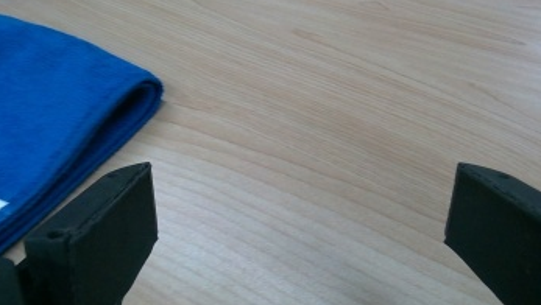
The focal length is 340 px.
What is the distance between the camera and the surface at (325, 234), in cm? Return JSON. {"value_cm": 14.7}
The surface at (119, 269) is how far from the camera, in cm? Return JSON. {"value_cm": 7.4}
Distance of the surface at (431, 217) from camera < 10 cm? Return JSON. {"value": false}
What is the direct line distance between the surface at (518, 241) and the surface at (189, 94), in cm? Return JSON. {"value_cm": 17.2}
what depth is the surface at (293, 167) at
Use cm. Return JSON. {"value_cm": 16.8}
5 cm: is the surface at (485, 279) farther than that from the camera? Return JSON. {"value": true}
